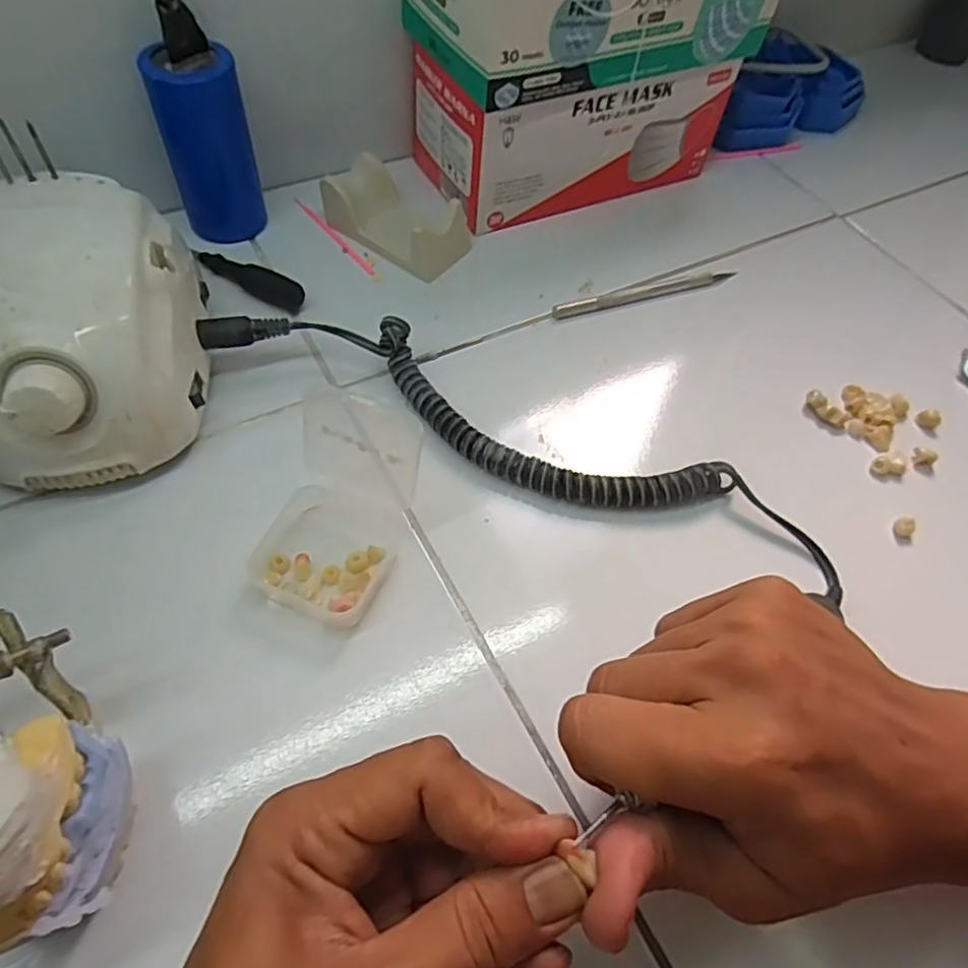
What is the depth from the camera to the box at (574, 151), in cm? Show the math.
Edges: (414, 133), (710, 151)
True size across the view ≈ 21.0 cm
Size in pixels = √((710 - 414)² + (151 - 133)²) = 297 px
Focal length ≈ 650 px
Distance from the camera = focal length · true size / size in pixels = 650 · 21.0 / 297 = 46.0 cm
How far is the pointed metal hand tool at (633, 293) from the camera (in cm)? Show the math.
Edges: (551, 315), (735, 272)
True size across the view ≈ 12.4 cm
Size in pixels = √((735 - 551)² + (315 - 272)²) = 189 px
Distance from the camera = focal length · true size / size in pixels = 650 · 12.4 / 189 = 42.6 cm
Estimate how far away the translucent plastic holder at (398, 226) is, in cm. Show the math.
Edges: (325, 177), (463, 257)
True size across the view ≈ 10.6 cm
Size in pixels = √((463 - 325)² + (257 - 177)²) = 160 px
Distance from the camera = focal length · true size / size in pixels = 650 · 10.6 / 160 = 43.1 cm
